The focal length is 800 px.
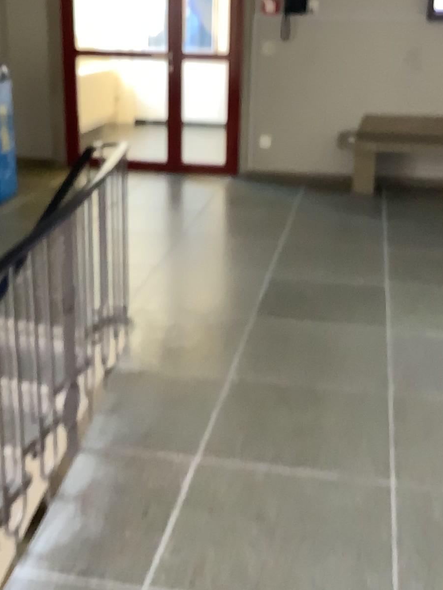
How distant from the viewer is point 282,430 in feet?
10.2

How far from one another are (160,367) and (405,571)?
1577 mm

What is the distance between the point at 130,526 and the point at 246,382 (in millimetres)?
1087

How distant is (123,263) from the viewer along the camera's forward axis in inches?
151

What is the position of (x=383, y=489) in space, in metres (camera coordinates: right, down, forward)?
(0.55, 0.66, 2.75)

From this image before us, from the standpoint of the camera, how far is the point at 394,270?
4771 mm

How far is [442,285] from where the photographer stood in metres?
4.57

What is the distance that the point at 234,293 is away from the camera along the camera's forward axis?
446 centimetres

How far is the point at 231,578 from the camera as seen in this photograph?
2325mm

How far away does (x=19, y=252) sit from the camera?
2.36m

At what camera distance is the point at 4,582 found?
230cm

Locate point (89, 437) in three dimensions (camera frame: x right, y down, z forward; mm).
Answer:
(-492, 535, 3031)

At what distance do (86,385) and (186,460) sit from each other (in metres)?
0.85

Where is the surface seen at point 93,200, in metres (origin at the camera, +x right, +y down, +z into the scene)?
(-0.57, -0.42, 3.58)

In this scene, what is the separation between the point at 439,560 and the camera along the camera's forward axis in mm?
2426
